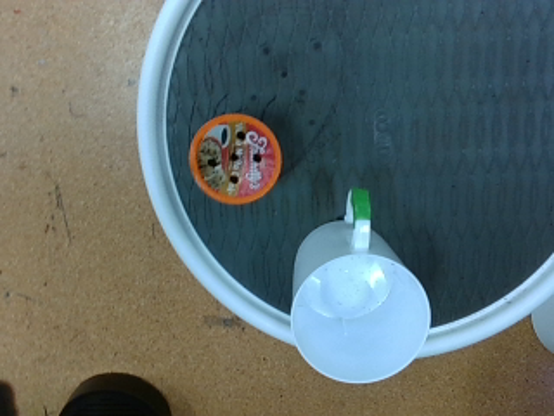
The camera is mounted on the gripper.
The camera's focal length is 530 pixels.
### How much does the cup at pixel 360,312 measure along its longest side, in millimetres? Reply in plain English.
Along its longest axis, the cup at pixel 360,312 measures 99 mm.

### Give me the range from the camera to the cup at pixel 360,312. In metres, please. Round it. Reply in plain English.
The cup at pixel 360,312 sits 0.35 m from the camera.

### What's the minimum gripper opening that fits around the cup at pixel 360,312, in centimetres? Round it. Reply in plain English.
Edge to edge, the cup at pixel 360,312 spans 7 cm.

